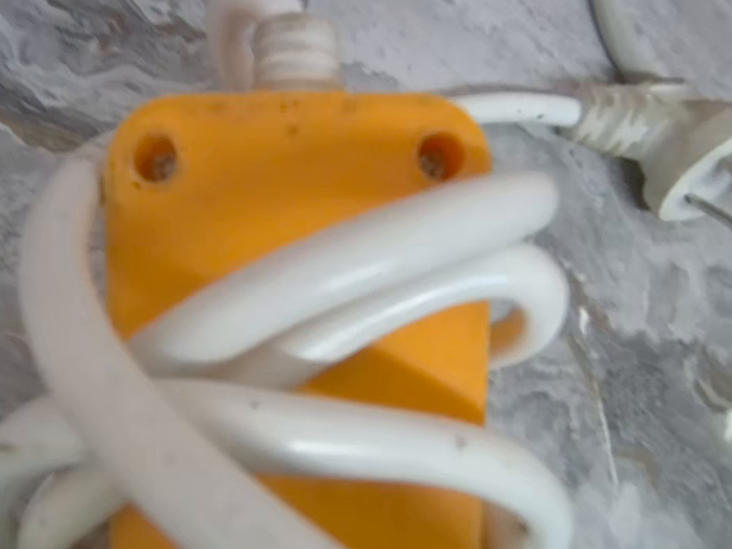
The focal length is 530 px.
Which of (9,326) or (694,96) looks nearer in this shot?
(9,326)

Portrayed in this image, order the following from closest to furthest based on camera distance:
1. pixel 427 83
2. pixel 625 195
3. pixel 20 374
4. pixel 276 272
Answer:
1. pixel 276 272
2. pixel 20 374
3. pixel 427 83
4. pixel 625 195

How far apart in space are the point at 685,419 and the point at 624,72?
9.8 cm

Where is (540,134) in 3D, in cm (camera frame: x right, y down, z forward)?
(4.7, -3.5, 16.2)

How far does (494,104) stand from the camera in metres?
0.147

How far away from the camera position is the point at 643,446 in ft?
0.518

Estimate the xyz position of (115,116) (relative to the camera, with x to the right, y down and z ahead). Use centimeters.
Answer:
(-5.6, -3.2, 11.6)

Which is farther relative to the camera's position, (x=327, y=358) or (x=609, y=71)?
(x=609, y=71)

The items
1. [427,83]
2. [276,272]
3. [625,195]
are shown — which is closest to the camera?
[276,272]

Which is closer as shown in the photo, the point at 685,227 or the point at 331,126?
the point at 331,126

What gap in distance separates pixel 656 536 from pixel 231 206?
152 millimetres

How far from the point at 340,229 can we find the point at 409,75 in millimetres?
97

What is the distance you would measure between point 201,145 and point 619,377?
135 millimetres

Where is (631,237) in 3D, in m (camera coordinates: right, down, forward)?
(0.075, -0.008, 0.169)

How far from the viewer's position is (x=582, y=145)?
0.168m

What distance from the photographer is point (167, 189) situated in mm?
68

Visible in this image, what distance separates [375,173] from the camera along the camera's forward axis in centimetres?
7.4

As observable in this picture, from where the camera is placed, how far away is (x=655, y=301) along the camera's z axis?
16.9 cm

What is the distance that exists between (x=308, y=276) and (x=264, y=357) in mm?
11

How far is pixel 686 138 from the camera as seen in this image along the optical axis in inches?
6.63

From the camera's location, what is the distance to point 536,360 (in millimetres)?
148

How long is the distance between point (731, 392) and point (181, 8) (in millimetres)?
185

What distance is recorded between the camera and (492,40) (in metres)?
0.162
